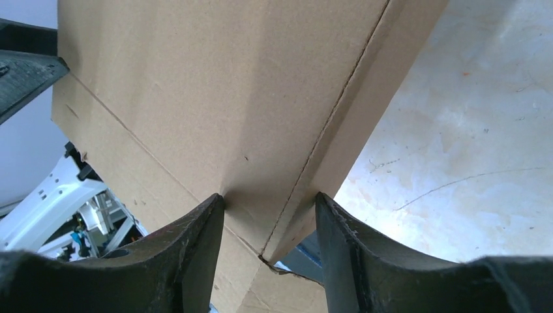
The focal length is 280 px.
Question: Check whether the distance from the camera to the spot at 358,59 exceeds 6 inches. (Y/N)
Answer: N.

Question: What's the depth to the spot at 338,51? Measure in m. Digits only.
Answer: 0.099

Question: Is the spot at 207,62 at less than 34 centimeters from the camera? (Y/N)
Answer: Y.

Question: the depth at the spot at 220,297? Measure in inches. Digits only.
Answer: 6.5

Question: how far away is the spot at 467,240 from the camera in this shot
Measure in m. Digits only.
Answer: 0.217

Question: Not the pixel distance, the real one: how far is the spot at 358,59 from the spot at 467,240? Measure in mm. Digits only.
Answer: 196

